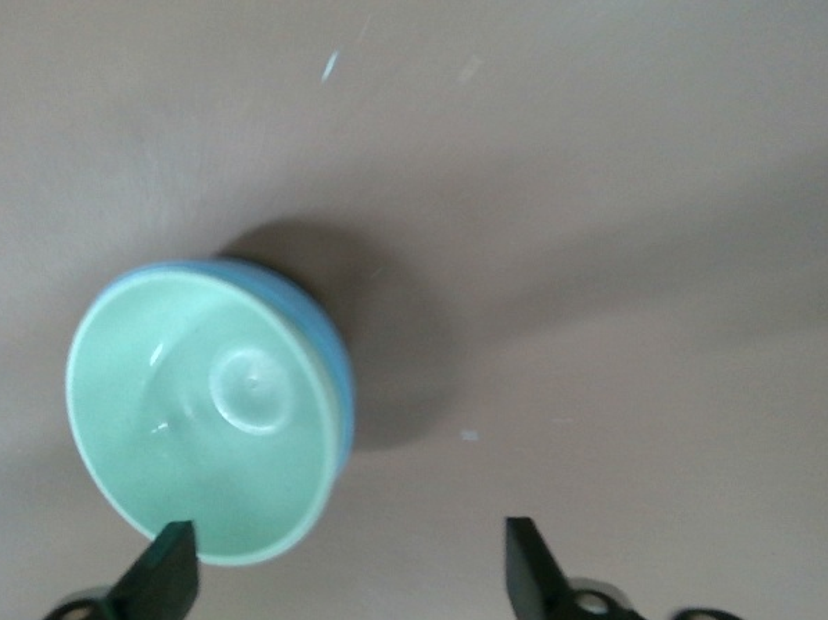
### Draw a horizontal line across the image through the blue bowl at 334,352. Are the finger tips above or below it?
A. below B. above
A.

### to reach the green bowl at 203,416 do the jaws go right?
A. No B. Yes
A.

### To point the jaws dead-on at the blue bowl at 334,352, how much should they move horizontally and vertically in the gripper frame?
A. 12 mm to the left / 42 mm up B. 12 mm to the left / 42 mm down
A.

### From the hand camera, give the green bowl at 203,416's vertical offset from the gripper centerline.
4 mm up

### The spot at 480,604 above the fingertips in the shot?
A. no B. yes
A.

